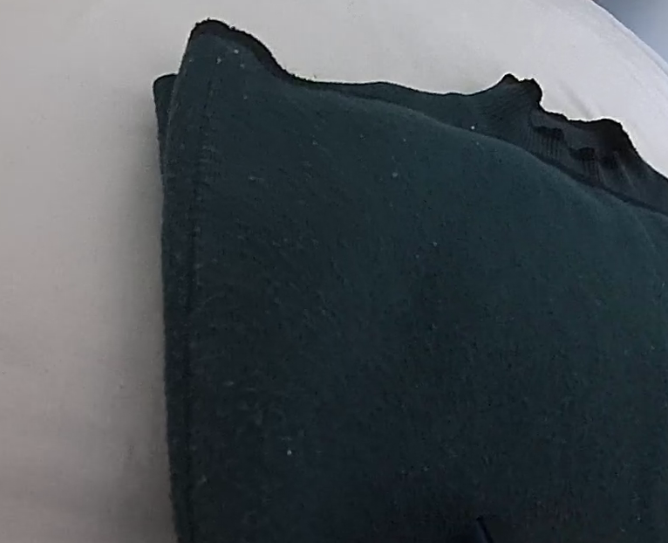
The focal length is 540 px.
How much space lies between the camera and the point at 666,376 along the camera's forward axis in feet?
0.535

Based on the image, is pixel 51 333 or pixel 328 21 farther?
pixel 328 21

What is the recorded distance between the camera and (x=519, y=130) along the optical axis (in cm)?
27.0

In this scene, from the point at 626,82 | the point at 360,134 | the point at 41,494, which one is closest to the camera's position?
the point at 41,494

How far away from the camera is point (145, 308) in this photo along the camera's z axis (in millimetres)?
135

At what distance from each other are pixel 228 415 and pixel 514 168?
0.500 feet

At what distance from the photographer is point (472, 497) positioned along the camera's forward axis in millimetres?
116

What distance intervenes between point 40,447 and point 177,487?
36mm

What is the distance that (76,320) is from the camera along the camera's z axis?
0.413ft

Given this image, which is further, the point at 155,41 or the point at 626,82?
the point at 626,82

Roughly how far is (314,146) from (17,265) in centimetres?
9.7

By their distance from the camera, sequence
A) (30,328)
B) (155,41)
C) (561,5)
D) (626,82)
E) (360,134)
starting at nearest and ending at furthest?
(30,328) < (360,134) < (155,41) < (626,82) < (561,5)

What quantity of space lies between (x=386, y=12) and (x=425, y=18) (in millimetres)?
39

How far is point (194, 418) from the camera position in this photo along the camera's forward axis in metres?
0.105

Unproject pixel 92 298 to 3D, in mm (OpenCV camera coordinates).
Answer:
(-64, 5, 132)

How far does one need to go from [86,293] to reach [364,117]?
0.373 feet

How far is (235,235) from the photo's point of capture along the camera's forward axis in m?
0.136

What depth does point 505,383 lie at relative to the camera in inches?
5.44

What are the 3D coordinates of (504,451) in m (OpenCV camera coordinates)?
(0.044, 0.045, 0.126)

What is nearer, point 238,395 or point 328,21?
point 238,395

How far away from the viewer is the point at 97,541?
92 millimetres

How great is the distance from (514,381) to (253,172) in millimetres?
94

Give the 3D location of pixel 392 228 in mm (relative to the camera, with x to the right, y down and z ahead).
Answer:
(17, -13, 158)
